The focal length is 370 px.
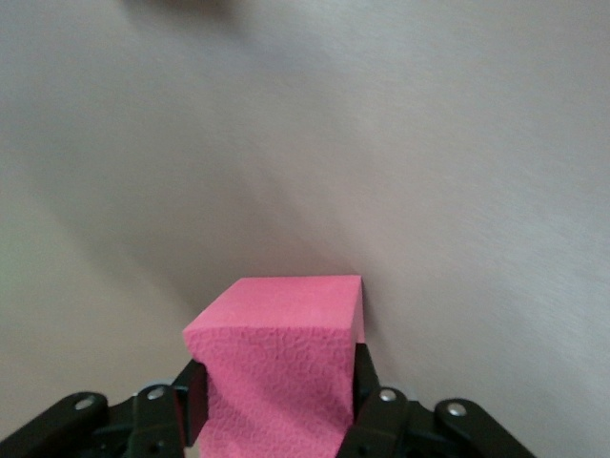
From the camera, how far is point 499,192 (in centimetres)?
15.5

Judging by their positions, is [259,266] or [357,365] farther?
[259,266]

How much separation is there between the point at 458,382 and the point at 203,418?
0.115 m

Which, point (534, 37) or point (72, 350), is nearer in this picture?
point (534, 37)

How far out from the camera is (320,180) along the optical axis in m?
0.170

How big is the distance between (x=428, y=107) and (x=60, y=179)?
0.194 m

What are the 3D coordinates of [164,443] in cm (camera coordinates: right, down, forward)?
(-3.4, 4.9, 8.6)

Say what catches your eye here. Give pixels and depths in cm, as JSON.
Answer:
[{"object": "brown table", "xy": [400, 171], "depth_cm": 16.2}, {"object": "crimson foam cube", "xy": [282, 367], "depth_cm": 13.0}]

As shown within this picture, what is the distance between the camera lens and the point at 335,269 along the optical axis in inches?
6.90

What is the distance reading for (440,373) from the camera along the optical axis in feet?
0.566

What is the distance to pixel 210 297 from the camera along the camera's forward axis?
7.57 inches

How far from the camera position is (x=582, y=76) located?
14.2 centimetres

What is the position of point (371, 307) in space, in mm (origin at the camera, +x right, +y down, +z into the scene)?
(30, 35, 175)

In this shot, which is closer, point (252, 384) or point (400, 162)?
point (252, 384)

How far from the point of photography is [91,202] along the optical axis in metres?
0.199

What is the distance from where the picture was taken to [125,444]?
10.3 centimetres

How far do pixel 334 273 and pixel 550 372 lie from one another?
10.5 centimetres

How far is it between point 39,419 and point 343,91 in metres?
0.157
